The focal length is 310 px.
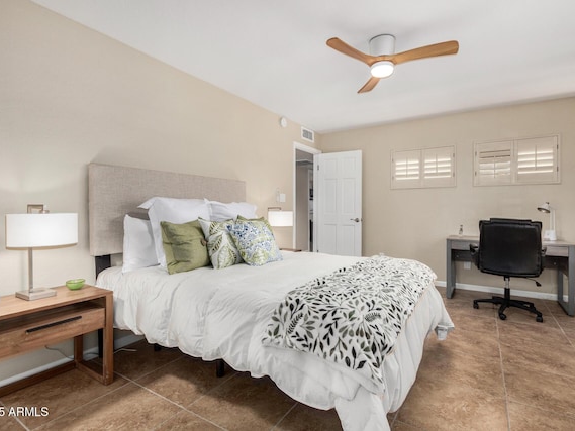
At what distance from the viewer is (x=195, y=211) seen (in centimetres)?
269

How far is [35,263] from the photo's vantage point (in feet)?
7.04

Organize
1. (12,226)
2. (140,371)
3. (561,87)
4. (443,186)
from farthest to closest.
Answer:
1. (443,186)
2. (561,87)
3. (140,371)
4. (12,226)

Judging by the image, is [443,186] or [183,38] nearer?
[183,38]

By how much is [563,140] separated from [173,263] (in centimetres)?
466

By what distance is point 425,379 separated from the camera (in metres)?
2.03

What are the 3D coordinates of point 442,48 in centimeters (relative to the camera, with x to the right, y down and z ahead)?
(112, -120, 216)

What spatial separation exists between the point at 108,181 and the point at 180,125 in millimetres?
959

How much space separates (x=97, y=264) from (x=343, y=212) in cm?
360

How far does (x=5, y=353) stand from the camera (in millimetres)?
1613

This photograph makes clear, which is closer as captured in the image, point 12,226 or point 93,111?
point 12,226

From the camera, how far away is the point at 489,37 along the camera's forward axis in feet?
7.75

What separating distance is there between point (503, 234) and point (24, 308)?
401 centimetres

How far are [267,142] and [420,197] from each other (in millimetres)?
2437

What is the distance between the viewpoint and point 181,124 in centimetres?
307

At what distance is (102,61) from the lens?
2.47 metres

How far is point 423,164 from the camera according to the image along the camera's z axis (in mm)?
4537

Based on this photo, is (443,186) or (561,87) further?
(443,186)

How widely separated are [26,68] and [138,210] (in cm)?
117

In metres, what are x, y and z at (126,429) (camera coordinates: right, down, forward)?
(-0.82, 1.10, 1.61)

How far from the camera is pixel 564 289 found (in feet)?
12.0

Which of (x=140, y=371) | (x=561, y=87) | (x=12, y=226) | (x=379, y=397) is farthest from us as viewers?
(x=561, y=87)

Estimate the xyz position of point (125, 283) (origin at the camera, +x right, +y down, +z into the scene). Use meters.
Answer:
(-1.13, 0.48, 2.21)
